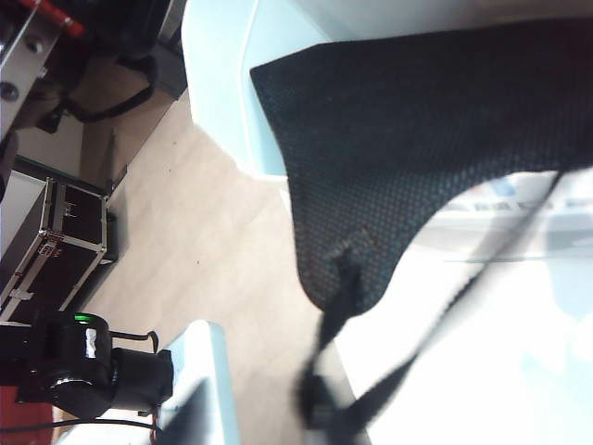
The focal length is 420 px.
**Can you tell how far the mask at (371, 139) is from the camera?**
The mask at (371, 139) is at a depth of 12.5 centimeters.

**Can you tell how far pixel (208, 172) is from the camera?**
Pixel (208, 172) is at a depth of 226.4 centimeters.

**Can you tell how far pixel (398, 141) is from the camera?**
Pixel (398, 141) is at a depth of 12.3 centimeters.

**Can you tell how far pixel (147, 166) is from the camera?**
Pixel (147, 166) is at a depth of 299.4 centimeters.

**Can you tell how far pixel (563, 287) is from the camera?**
Pixel (563, 287) is at a depth of 22.6 centimeters.

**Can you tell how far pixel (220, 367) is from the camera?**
Pixel (220, 367) is at a depth of 44.2 centimeters.

